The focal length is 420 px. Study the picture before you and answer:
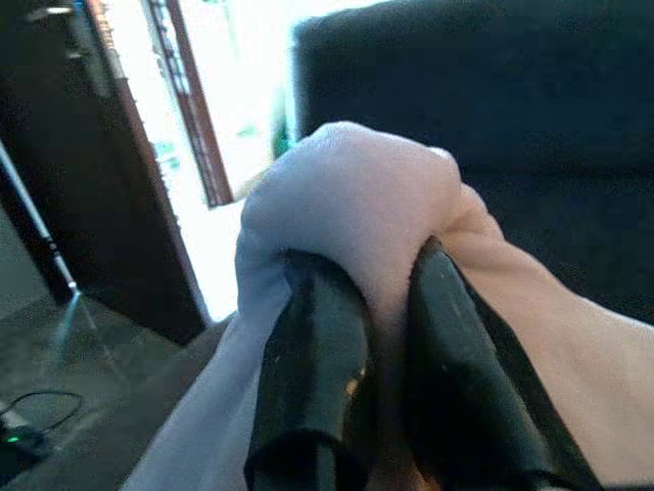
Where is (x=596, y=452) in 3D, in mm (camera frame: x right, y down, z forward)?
(53, 42, 80)

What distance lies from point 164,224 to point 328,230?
42.02 inches

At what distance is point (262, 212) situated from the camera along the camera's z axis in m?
0.088

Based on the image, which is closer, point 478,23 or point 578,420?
point 578,420

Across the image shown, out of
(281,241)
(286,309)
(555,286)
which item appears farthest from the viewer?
(555,286)

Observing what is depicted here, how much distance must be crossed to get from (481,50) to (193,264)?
3.058 feet

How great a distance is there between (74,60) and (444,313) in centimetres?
112.6

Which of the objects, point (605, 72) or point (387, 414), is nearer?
point (387, 414)

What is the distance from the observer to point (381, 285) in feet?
0.222

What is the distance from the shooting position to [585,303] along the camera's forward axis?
0.116m

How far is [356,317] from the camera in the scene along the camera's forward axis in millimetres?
60

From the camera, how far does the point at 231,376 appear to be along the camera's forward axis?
0.300 ft

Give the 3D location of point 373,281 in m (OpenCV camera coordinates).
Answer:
(0.008, 0.007, 0.068)

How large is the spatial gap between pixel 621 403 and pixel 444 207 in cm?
5.9

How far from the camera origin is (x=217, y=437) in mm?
85

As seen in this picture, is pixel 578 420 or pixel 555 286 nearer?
pixel 578 420

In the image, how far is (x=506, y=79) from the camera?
1.348 feet

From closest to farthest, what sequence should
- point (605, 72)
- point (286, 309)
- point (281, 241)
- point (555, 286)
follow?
1. point (286, 309)
2. point (281, 241)
3. point (555, 286)
4. point (605, 72)

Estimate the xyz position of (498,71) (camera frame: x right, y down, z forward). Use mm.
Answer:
(175, -169, 413)

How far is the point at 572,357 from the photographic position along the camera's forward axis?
95mm

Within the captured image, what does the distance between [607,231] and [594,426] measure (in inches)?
15.55

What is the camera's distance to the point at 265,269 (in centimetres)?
9.6

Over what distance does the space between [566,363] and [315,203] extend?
2.72 inches
